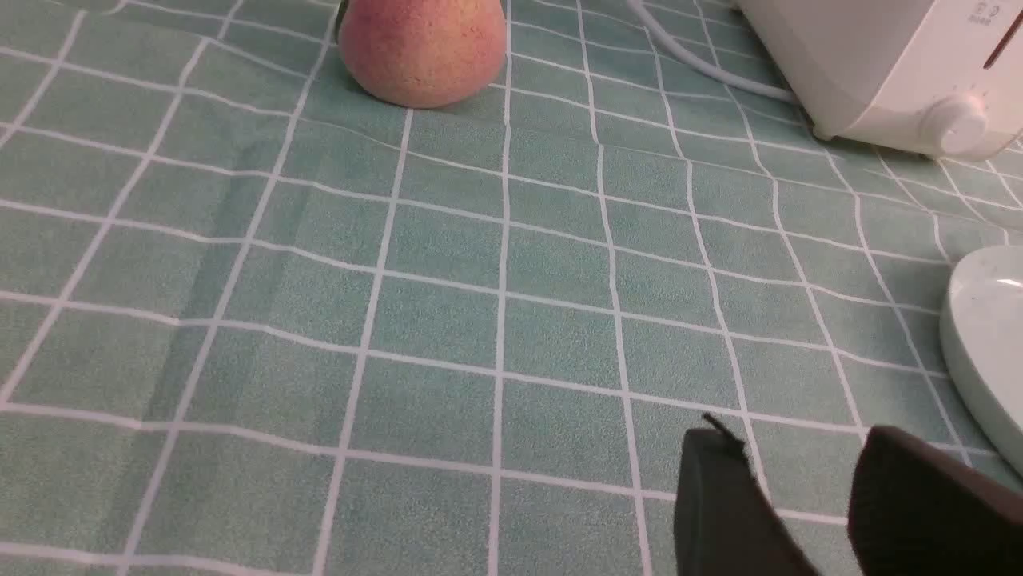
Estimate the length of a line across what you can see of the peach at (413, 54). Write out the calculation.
Actual size ≈ 7.4 cm
Opposite edges: (341, 54), (503, 54)
Size in pixels = 503 - 341 = 162 px
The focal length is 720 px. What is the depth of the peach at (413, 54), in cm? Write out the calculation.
Depth = focal length · actual size / size in pixels = 720 · 7.4 / 162 = 32.9 cm
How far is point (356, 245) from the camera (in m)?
0.277
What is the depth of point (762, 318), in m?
0.313
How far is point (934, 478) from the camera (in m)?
0.099
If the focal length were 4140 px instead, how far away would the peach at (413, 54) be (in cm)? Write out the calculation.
Depth = focal length · actual size / size in pixels = 4140 · 7.4 / 162 = 189.1 cm
